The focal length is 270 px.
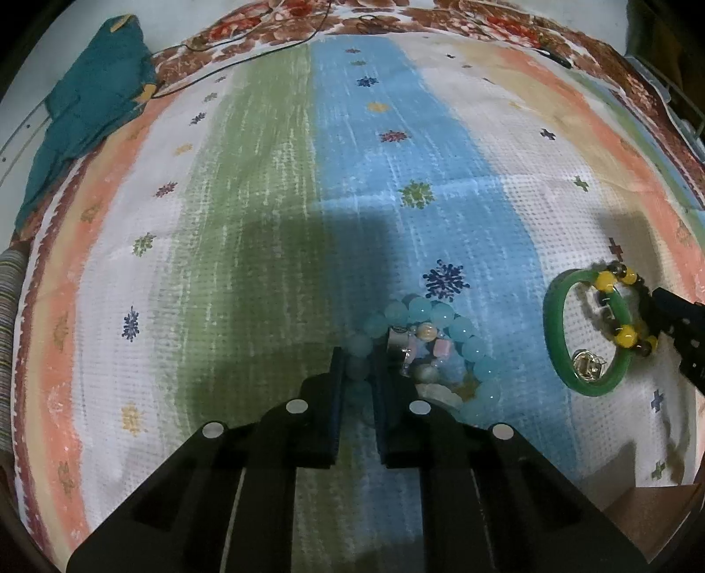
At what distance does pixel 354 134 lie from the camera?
0.176m

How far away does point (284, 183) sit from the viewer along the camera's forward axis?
0.526 feet

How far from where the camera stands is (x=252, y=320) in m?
0.124

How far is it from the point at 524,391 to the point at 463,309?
0.166 feet

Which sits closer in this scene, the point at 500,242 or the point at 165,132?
the point at 500,242

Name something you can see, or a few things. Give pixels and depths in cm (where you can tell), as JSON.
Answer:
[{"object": "gold trinket", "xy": [585, 365]}, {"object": "light-blue bead bracelet", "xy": [462, 329]}, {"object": "striped cloth", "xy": [264, 220], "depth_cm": 14.9}, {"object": "green bangle", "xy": [549, 318]}, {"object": "thin black cable", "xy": [253, 58]}, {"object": "smaller pastel bracelet", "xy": [423, 348]}]

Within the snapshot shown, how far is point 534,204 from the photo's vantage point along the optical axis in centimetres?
14.0

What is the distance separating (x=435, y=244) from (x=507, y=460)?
0.107 m

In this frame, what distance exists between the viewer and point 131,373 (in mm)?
112

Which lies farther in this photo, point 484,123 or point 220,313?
point 484,123

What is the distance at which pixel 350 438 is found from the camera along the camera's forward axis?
10.1 cm

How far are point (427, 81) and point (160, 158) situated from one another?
0.282m

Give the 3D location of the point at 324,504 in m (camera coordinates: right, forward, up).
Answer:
(-0.014, 0.087, -0.090)

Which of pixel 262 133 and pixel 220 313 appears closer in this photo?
pixel 220 313

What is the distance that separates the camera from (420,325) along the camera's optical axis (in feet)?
0.393

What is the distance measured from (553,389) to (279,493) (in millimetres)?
126

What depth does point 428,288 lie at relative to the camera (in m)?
0.127

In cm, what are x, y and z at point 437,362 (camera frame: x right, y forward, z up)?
(3.5, 11.3, -3.2)
